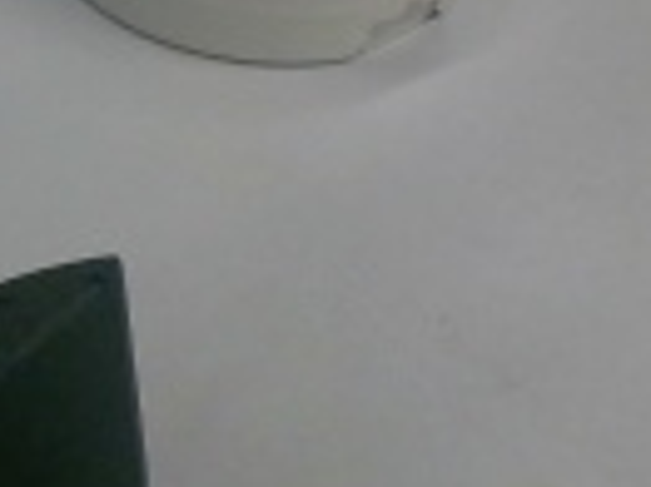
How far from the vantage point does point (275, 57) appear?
245 millimetres

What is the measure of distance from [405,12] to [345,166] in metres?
0.04

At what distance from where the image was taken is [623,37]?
10.84 inches

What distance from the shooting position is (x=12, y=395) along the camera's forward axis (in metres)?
0.08

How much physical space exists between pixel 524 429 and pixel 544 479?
1.0 cm

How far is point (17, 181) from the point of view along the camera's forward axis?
0.717 feet

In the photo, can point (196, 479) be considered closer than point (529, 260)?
Yes

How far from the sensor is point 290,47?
24.4 cm

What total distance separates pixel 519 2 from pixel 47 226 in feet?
0.44

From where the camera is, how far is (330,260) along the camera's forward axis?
0.21m

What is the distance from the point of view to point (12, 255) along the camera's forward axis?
20.6cm

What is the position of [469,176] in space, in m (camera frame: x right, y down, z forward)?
(0.031, -0.014, 0.232)

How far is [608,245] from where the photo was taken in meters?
0.22

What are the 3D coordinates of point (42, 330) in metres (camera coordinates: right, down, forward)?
(-0.019, 0.006, 0.080)

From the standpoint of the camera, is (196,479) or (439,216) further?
(439,216)

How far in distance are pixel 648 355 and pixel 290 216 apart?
75 millimetres

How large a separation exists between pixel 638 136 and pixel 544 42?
39 millimetres

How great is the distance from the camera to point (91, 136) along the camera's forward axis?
9.01 inches

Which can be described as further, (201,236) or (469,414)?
(201,236)

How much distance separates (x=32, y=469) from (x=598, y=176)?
0.18m

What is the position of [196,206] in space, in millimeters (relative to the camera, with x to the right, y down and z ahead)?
(-24, -7, 218)
